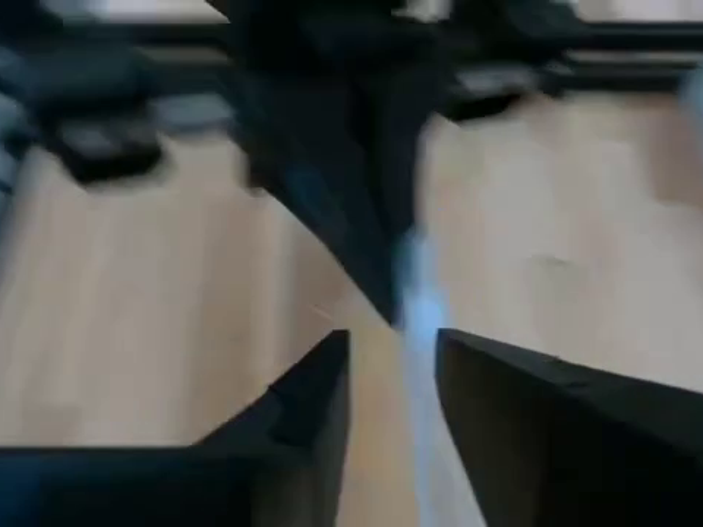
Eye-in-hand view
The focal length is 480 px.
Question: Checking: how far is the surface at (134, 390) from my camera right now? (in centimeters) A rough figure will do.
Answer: The range from the camera to the surface at (134, 390) is 28 centimetres.

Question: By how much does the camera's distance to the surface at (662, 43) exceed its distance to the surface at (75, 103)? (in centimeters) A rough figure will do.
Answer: Depth-wise, the surface at (662, 43) exceeds the surface at (75, 103) by 31 centimetres.

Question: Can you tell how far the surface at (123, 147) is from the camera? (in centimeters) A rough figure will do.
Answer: The range from the camera to the surface at (123, 147) is 16 centimetres.

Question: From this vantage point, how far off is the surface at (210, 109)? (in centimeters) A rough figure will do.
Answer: The surface at (210, 109) is at a depth of 15 centimetres.

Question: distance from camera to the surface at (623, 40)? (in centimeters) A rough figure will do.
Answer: In this image, the depth of the surface at (623, 40) is roughly 44 centimetres.

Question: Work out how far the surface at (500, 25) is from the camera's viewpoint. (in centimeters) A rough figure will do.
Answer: The distance from the camera to the surface at (500, 25) comes out to 17 centimetres.

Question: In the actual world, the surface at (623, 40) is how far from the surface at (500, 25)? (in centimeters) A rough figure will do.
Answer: The estimated distance from the surface at (500, 25) to the surface at (623, 40) is 37 centimetres.

